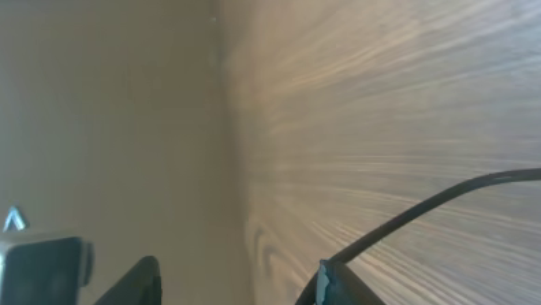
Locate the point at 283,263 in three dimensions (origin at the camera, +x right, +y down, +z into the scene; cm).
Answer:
(1.7, 14.8, 61.4)

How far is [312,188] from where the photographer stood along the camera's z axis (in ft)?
1.47

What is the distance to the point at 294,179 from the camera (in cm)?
50.1

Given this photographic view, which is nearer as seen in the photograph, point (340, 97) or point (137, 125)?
point (340, 97)

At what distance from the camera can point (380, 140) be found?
0.30m

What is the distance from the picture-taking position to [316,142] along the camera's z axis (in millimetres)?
414

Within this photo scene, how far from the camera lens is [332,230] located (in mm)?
412

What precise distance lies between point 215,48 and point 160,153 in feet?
0.75

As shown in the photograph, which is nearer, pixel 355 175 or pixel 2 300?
pixel 2 300

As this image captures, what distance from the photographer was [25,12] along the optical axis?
2.558ft

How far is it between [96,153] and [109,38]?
21.8cm

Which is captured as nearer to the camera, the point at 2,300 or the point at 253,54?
the point at 2,300

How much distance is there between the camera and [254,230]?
2.554 ft

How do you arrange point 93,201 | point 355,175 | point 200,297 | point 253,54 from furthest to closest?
point 200,297 > point 93,201 > point 253,54 > point 355,175

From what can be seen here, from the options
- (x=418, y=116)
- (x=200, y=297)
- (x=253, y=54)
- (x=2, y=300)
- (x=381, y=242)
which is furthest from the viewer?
(x=200, y=297)

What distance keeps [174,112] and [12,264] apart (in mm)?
670

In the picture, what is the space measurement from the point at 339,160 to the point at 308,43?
109mm

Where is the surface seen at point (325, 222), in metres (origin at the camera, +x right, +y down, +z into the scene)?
(0.051, 0.064, 0.425)

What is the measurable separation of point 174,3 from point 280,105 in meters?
0.44

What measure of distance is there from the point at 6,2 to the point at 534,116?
0.88 meters

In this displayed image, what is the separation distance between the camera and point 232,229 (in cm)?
87.6

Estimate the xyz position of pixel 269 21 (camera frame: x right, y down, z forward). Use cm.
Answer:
(-0.1, -14.9, 49.4)

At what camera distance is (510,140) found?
0.19m
